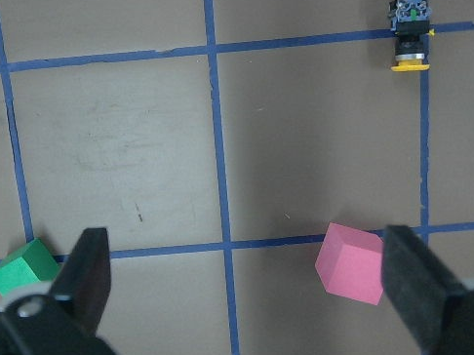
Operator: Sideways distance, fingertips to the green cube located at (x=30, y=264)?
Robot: 8.9 inches left.
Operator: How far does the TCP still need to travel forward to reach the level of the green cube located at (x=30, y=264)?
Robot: Roughly 12.6 inches.
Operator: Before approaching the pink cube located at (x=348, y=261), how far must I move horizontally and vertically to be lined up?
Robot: 5.0 inches right; 6.9 inches down.
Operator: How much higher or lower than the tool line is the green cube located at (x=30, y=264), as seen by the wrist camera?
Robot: 7.5 inches down.
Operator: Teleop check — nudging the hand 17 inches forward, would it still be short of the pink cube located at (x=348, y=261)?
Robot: Nope.
